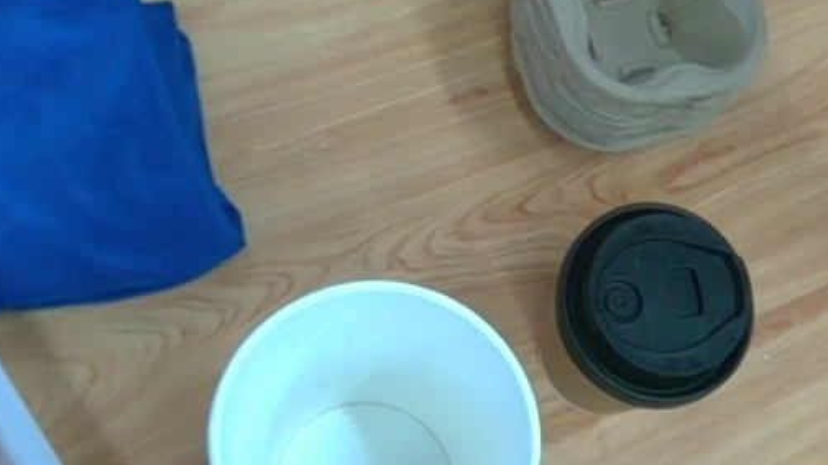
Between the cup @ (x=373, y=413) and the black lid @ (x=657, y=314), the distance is 13.6 cm.
